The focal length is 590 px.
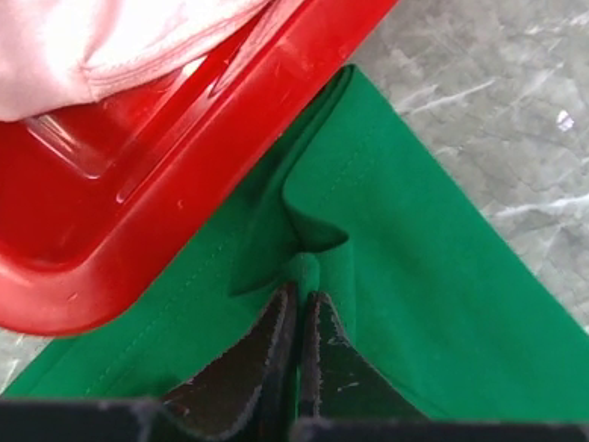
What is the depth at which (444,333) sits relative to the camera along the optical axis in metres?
0.226

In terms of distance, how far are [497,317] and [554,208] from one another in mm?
48

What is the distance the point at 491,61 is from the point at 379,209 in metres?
0.065

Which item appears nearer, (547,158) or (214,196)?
(214,196)

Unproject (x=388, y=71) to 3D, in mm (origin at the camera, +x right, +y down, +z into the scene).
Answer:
(32, -50, 199)

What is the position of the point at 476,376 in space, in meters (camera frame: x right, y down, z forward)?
(0.073, 0.062, 0.231)

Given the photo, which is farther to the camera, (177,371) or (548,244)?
(548,244)

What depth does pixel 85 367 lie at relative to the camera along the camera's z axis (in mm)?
196

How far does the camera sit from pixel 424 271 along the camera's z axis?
0.721 ft

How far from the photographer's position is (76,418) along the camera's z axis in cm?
3.4

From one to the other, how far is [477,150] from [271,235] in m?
0.080

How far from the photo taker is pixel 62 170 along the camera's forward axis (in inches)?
6.80

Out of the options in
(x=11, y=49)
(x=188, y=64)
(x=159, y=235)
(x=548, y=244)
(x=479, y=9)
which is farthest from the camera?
(x=548, y=244)

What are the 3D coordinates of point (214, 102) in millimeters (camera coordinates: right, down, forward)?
(-15, -23, 116)

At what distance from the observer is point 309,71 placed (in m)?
0.115

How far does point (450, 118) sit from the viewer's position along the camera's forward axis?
206 millimetres

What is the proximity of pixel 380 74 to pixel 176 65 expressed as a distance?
6.7cm

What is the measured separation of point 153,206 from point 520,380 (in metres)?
0.182

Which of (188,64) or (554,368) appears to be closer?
(188,64)

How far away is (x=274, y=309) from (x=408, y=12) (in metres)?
0.119

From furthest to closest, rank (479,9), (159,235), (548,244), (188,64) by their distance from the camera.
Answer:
(548,244), (479,9), (188,64), (159,235)

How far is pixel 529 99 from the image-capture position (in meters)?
0.211

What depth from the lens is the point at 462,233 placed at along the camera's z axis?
8.53 inches
